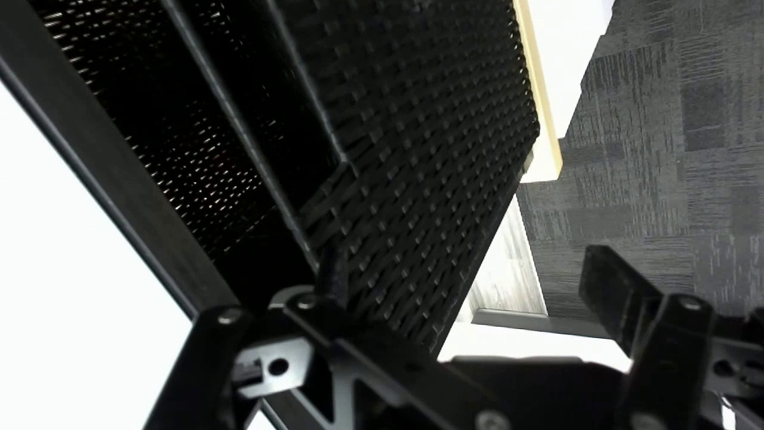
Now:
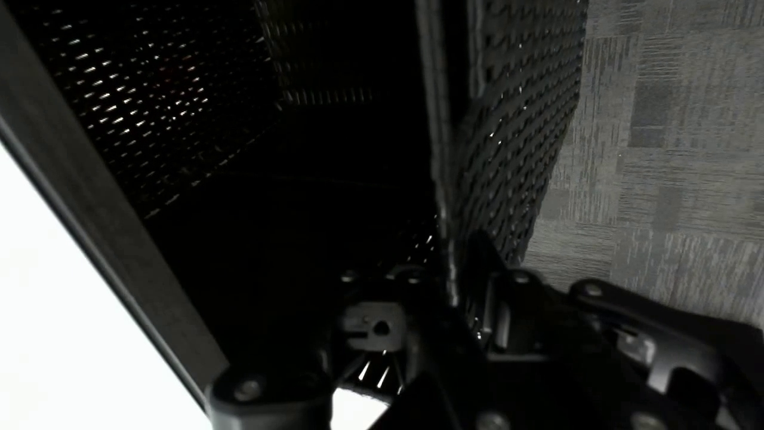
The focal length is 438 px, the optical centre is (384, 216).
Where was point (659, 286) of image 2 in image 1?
[755, 294]
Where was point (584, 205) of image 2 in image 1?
[649, 218]
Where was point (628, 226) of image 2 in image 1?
[703, 233]
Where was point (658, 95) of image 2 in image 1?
[707, 95]
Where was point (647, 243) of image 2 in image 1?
[729, 250]
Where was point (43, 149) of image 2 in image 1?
[157, 243]
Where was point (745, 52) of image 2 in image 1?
out of view
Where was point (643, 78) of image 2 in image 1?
[687, 80]
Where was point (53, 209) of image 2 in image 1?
[166, 290]
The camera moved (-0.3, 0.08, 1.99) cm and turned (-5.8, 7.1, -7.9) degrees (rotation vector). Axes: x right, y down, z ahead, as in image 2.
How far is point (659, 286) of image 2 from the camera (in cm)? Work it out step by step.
In image 1: (755, 294)
Lens distortion: small
Corrected for the turn = (755, 294) rotated by (5.8, -7.1, 7.9) degrees = (656, 286)
Shift in x = 656 − 659 = -3 px, too small to triangulate
Depth ≈ 154.0 cm
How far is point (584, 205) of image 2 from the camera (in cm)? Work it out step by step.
In image 1: (649, 218)
Lens distortion: small
Corrected for the turn = (649, 218) rotated by (5.8, -7.1, 7.9) degrees = (580, 206)
Shift in x = 580 − 584 = -4 px, too small to triangulate
Depth ≈ 148.6 cm
